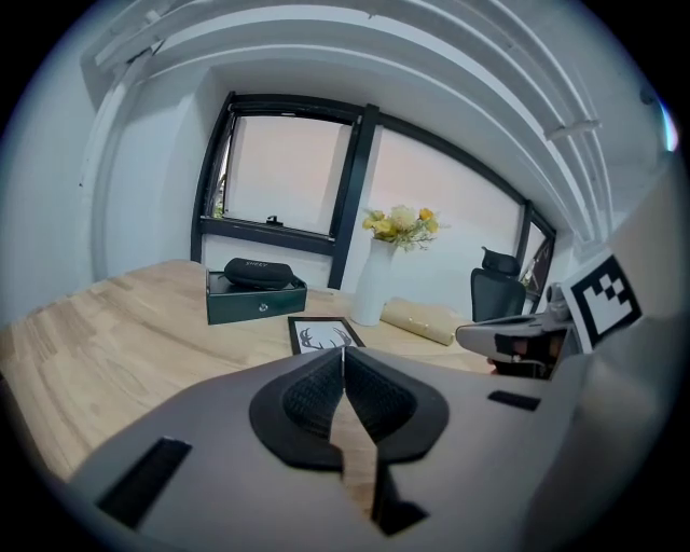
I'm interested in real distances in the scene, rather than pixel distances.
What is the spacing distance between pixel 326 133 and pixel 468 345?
1.209 m

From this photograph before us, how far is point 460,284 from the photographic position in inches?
44.21

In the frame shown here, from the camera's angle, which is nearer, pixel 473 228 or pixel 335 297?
pixel 335 297

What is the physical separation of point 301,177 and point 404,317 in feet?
3.185

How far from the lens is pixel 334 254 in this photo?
2.890ft

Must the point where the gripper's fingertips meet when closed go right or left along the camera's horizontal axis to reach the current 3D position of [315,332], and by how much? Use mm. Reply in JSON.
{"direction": "left", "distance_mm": 69}

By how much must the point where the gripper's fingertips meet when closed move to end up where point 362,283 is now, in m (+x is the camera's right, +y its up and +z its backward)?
(0.045, 0.024, -0.322)

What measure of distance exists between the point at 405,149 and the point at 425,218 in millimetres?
881

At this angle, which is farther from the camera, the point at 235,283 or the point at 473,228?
the point at 473,228

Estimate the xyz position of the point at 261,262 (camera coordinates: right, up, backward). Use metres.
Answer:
(-0.187, 0.022, -0.349)

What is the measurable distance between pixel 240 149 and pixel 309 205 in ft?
2.073

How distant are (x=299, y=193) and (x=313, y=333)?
35.52 inches

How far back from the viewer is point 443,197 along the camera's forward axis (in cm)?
96.3

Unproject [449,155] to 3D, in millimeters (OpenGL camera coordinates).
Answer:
(752, 829, -887)

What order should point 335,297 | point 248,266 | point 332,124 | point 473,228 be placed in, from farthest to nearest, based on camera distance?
1. point 473,228
2. point 332,124
3. point 335,297
4. point 248,266

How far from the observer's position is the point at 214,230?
0.822 metres

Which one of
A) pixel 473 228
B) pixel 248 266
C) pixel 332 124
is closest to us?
pixel 248 266

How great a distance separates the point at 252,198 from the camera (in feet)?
3.056

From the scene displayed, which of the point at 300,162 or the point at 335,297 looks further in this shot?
the point at 300,162

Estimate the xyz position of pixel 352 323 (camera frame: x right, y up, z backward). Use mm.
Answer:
(24, -141, -429)

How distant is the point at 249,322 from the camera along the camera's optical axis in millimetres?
326

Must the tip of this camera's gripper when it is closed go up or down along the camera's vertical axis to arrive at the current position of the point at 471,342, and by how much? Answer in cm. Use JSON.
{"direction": "down", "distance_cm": 2.6}

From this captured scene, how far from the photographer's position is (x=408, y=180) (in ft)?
3.019

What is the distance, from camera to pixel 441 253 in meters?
1.049

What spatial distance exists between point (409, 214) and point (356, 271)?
67.5 cm

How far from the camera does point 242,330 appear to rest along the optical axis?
0.296 m

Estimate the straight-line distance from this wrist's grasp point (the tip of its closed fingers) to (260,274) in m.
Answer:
0.299
